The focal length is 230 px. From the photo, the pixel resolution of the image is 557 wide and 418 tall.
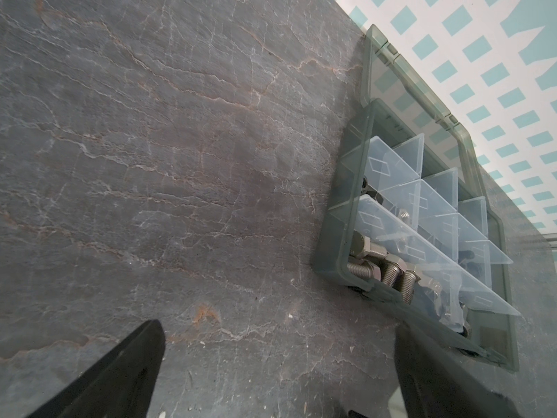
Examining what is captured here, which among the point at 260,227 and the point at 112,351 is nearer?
the point at 112,351

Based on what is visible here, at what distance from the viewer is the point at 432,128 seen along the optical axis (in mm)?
425

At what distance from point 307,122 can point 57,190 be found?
230mm

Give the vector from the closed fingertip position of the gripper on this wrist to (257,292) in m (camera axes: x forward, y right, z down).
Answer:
(0.101, -0.016, 0.017)

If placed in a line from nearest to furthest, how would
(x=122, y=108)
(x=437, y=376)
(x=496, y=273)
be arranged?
(x=437, y=376), (x=122, y=108), (x=496, y=273)

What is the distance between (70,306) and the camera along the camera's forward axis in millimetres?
137

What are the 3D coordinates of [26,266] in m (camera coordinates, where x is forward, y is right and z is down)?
(0.131, -0.143, 0.030)

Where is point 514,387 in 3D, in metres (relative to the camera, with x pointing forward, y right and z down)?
(0.372, 0.363, 0.257)

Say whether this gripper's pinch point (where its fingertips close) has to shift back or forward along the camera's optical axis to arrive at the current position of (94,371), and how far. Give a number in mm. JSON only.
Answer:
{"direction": "back", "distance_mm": 26}

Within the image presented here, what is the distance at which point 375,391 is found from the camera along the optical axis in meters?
0.235

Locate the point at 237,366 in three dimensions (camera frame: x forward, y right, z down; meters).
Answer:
(0.176, -0.030, 0.109)

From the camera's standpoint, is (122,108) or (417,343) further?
(122,108)

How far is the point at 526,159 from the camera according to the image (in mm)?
515

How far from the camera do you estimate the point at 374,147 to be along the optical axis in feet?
0.788

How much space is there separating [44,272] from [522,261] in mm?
765

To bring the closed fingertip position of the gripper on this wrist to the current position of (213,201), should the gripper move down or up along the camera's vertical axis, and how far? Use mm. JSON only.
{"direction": "up", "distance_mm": 54}

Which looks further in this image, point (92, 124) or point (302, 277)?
point (302, 277)

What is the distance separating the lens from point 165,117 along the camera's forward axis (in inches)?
7.41

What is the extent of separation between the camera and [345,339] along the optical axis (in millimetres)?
231

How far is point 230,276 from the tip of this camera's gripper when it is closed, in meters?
0.099

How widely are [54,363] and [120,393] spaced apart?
87 mm

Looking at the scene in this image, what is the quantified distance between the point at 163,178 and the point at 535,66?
588 millimetres

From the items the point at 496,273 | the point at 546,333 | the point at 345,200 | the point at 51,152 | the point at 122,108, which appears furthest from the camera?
the point at 546,333

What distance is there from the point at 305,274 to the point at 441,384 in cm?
15.7

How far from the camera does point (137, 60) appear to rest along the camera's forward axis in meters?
0.186

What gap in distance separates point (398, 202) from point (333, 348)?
0.519 feet

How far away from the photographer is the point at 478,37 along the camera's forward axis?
0.374 metres
